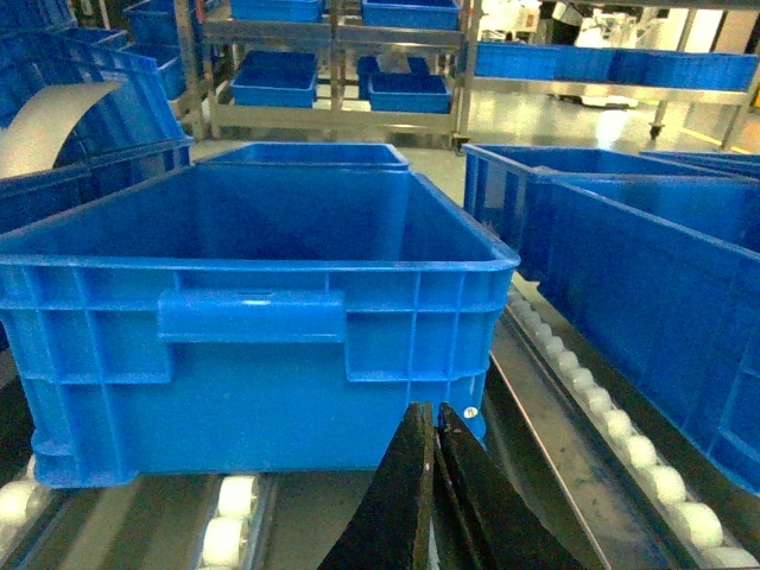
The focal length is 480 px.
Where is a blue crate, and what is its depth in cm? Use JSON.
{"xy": [278, 308], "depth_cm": 26.1}
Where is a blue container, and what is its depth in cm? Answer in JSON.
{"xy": [511, 178], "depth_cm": 77.4}
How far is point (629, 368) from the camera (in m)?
0.469
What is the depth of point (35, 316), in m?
0.269
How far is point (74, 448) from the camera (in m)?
0.297
